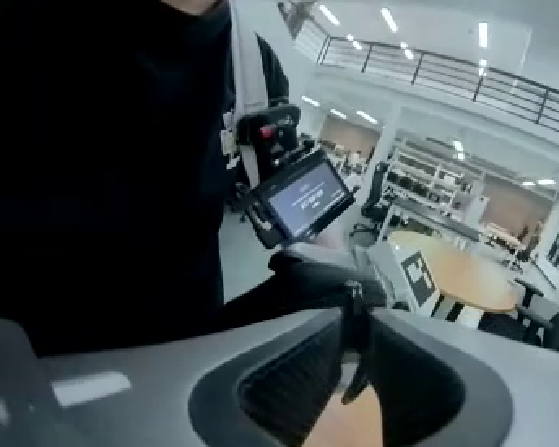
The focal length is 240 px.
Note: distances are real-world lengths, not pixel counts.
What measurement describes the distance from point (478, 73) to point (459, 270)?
375.5cm

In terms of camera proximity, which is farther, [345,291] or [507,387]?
[345,291]

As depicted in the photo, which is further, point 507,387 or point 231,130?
point 231,130

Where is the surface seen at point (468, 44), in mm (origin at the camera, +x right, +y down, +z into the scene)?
(3041, -3072, 2692)

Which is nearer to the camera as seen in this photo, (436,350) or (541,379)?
(541,379)

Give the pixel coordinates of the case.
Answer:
(317,270)

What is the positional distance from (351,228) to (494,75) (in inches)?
138.26

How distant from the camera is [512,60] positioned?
7.538ft

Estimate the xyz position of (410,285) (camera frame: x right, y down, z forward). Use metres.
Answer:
(0.116, 0.060, 0.204)

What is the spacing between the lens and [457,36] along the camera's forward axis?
2.726 metres

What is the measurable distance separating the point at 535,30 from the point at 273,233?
478.7cm

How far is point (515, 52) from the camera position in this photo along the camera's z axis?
7.104ft

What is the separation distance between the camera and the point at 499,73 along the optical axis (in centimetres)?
242.1

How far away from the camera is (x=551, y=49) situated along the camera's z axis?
164.2cm

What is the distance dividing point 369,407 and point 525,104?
445.6 cm

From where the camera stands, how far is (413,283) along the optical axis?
0.681ft

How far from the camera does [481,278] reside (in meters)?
1.196

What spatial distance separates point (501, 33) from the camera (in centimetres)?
212.1
